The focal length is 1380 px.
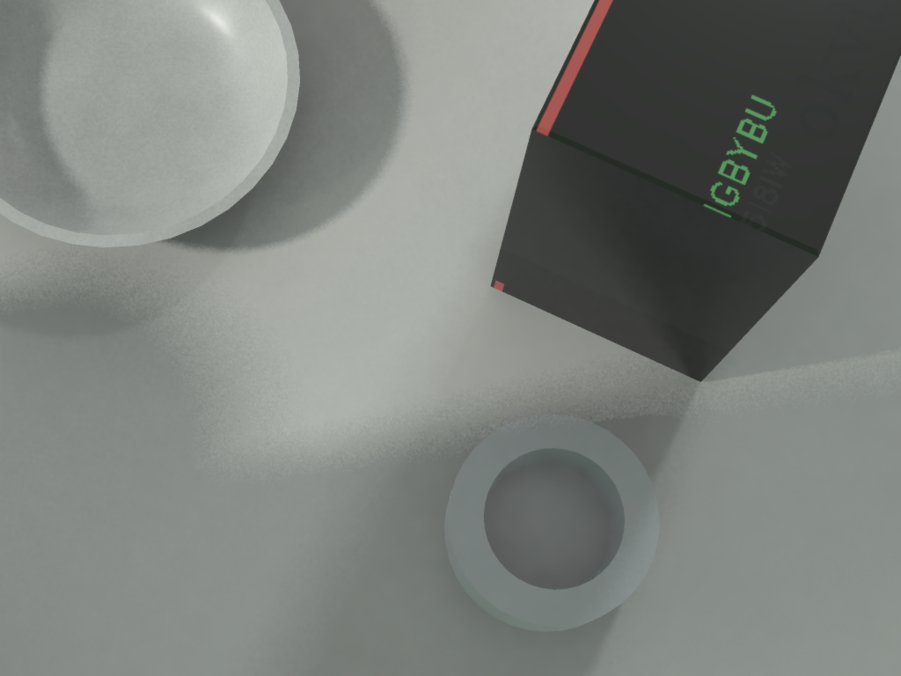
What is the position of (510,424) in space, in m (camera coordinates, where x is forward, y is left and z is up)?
(0.316, -0.014, -0.020)

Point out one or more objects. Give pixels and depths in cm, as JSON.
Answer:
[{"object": "bowl", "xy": [139, 113], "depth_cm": 34.8}]

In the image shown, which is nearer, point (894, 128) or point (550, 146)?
point (550, 146)

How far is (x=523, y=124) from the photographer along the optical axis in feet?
1.172

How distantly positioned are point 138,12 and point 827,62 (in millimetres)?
182

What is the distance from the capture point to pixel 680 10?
261mm

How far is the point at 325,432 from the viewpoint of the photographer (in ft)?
1.090

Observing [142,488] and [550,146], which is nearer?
[550,146]

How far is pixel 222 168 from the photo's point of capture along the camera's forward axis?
1.122ft

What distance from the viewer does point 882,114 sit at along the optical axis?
364mm

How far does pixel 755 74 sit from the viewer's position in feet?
0.848

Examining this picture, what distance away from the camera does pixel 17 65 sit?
348mm

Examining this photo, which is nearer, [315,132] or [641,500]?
[641,500]

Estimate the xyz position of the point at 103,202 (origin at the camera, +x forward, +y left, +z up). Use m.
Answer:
(0.340, 0.086, 0.034)

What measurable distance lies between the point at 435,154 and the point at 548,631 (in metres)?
0.123

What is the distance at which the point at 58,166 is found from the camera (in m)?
0.343

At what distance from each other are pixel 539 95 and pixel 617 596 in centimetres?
13.3

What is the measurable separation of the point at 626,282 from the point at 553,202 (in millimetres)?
32
